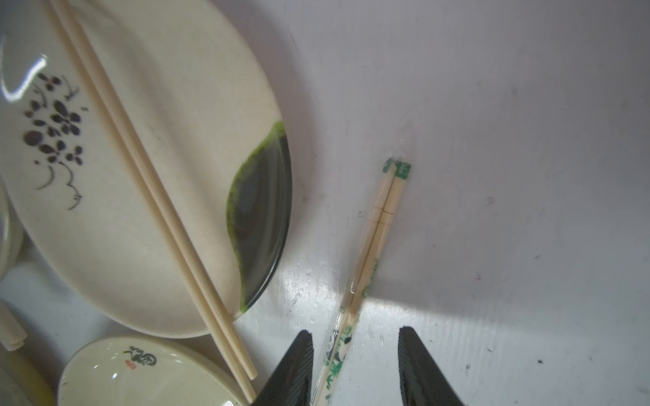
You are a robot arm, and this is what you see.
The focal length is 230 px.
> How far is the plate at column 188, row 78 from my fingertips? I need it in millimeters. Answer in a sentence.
The gap between the jaw tips and the plate at column 188, row 78 is about 128 millimeters.
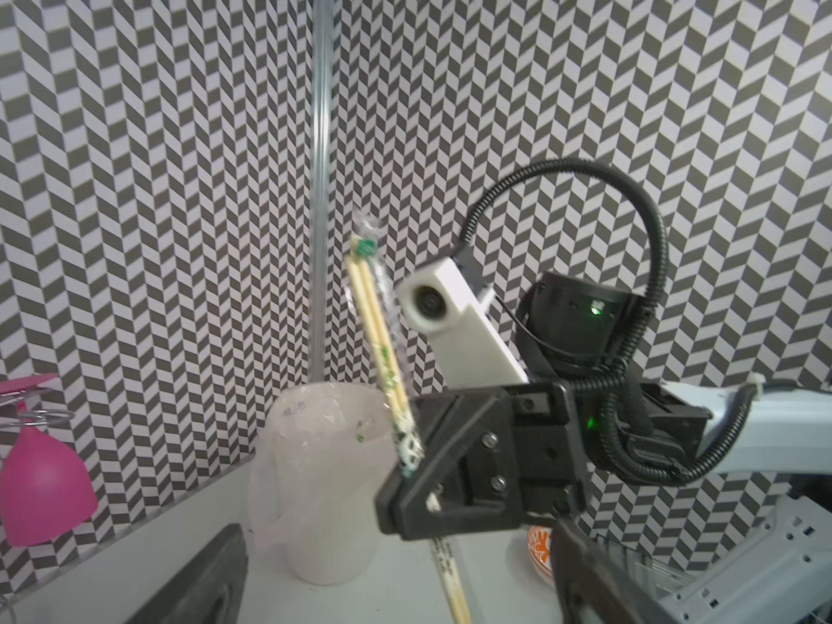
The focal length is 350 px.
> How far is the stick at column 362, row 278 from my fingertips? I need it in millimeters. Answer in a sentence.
The gap between the jaw tips and the stick at column 362, row 278 is about 86 millimeters.
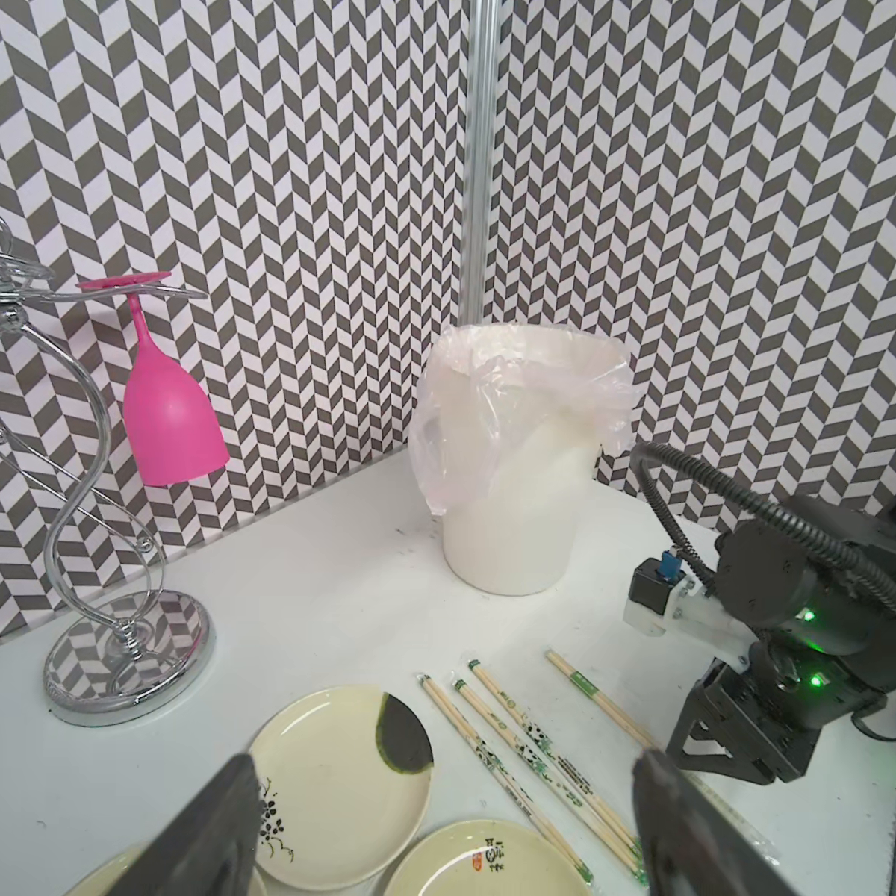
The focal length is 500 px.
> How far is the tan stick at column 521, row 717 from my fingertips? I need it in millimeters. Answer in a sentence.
The gap between the jaw tips and the tan stick at column 521, row 717 is about 390 millimeters.
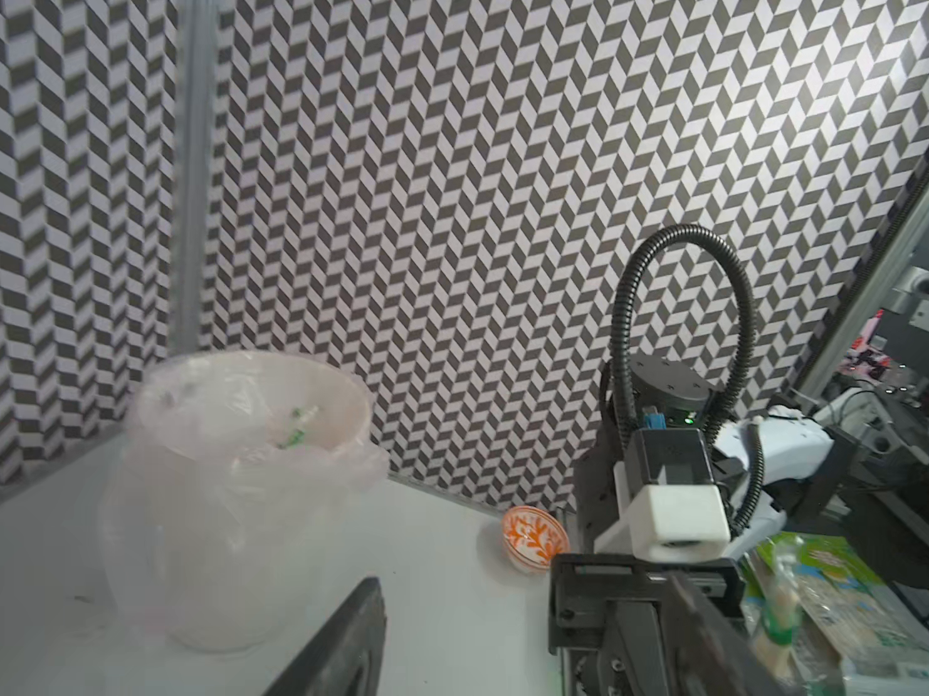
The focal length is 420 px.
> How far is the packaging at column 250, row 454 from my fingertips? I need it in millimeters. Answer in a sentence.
The gap between the jaw tips and the packaging at column 250, row 454 is about 300 millimeters.
